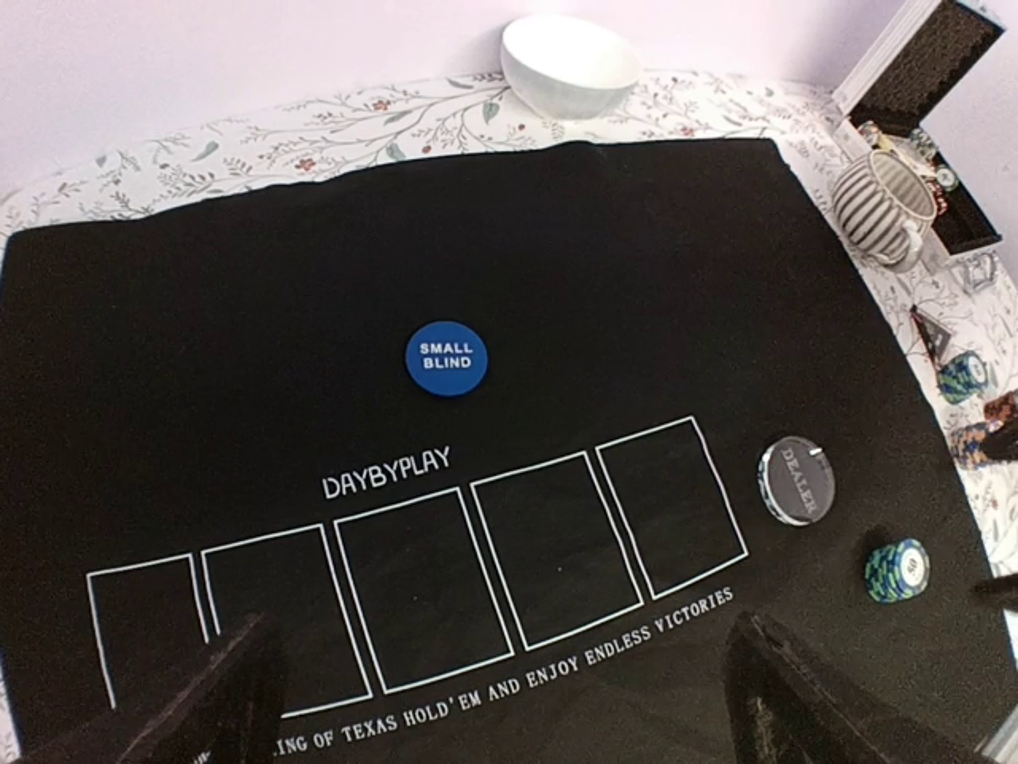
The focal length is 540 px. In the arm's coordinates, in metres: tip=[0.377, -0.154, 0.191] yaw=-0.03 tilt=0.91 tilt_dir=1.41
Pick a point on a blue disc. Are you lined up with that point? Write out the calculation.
Blue disc: pixel (447, 354)
Going straight down, the gripper lands at: (447, 631)
Gap right in the picture ~ -0.006 m
Gap up in the picture ~ 0.157 m
Picture right, in the arm's axes = (cos(yaw), sin(yaw)) = (cos(-0.03), sin(-0.03)) = (1.000, -0.030)
Picture up, in the arm's axes = (-sin(yaw), cos(yaw)) = (0.030, 1.000)
Move = gap right * picture right + gap up * picture up = -0.006 * (1.000, -0.030) + 0.157 * (0.030, 1.000) = (-0.001, 0.157) m
Target = tip + move = (0.377, -0.154) + (-0.001, 0.157) = (0.376, 0.003) m
Length of the move = sqrt((-0.001)**2 + 0.157**2) = 0.157 m
Lined up (within 0.02 m)? 0.157 >= 0.02, so no
